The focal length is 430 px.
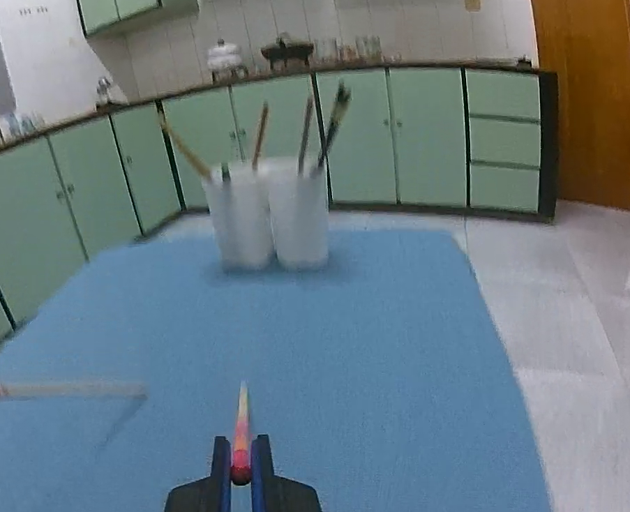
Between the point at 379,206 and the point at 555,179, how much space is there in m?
0.955

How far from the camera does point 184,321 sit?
1.472 feet

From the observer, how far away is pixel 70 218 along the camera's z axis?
5.564 feet

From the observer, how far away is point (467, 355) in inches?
14.17

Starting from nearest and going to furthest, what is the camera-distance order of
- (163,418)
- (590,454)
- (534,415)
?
(163,418), (590,454), (534,415)

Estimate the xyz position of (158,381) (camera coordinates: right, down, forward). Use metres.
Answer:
(-0.141, 0.112, 0.356)

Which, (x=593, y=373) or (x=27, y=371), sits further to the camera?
(x=593, y=373)

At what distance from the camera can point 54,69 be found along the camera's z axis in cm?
212.3

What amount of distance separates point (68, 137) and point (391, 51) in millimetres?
1829

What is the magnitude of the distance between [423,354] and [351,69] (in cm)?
190.0

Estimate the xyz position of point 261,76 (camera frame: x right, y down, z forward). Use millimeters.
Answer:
(-243, -957, 2114)

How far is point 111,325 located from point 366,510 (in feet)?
1.196

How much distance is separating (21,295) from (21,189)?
0.445 m

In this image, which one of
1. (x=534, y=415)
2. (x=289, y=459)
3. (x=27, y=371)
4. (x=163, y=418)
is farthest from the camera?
(x=534, y=415)

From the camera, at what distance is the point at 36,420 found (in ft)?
1.014

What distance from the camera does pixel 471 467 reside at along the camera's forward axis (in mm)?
249

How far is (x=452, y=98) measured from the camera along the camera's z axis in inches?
74.65

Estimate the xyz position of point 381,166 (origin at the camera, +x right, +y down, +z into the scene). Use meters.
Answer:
(0.345, -0.463, 2.152)

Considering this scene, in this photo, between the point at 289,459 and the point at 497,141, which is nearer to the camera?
the point at 289,459

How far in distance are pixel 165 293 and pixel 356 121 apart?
1.777 m

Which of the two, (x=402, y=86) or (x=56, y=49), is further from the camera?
(x=56, y=49)

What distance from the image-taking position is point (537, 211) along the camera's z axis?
1.983 metres

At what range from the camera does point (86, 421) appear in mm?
308
